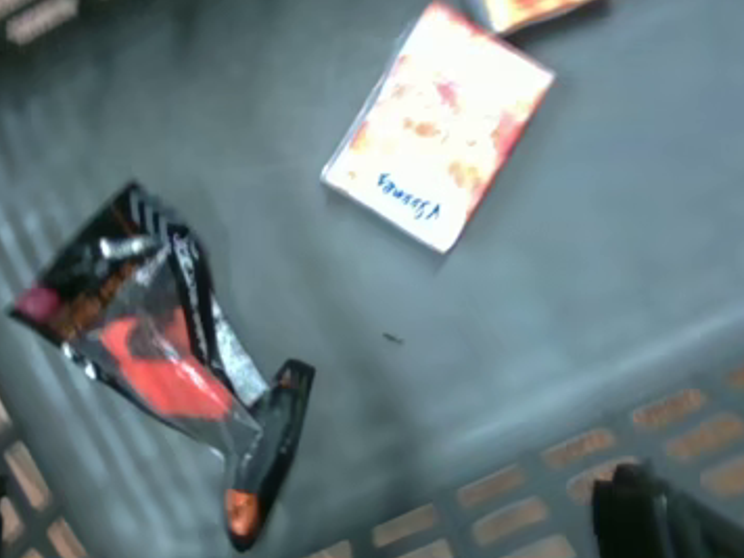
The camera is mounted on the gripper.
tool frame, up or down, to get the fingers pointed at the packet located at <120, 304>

down

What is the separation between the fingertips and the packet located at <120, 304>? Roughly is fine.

0.18 metres

